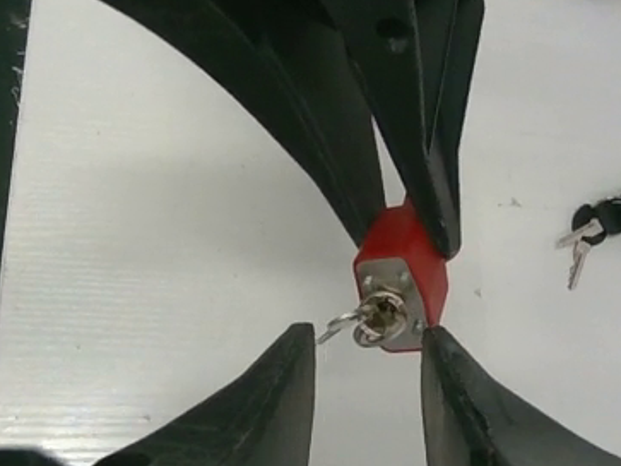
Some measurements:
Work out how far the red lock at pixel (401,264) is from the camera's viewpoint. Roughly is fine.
Estimated at 180mm.
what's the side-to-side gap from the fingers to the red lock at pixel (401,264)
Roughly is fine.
My estimate is 9mm to the right.
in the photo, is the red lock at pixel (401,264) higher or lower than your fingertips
The red lock at pixel (401,264) is higher in the photo.
